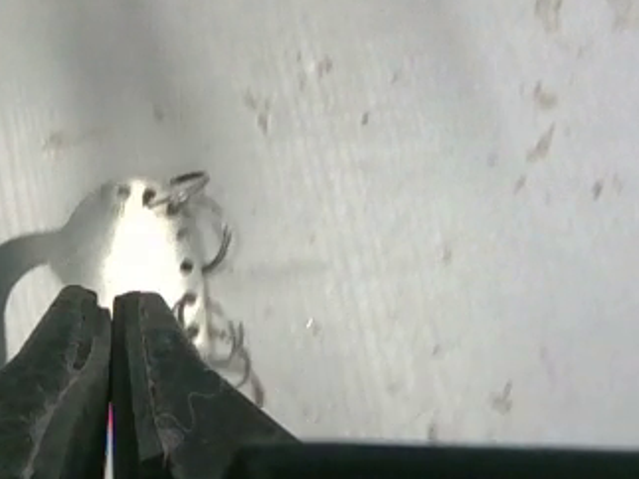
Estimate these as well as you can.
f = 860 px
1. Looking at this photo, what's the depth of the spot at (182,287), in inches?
approximately 10.6 in
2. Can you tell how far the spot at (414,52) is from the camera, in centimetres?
approximately 29.1 cm
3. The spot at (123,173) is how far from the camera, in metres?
approximately 0.276 m
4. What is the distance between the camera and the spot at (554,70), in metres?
approximately 0.293 m
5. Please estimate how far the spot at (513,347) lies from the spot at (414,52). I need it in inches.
approximately 3.8 in
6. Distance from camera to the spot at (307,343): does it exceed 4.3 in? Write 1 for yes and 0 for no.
1
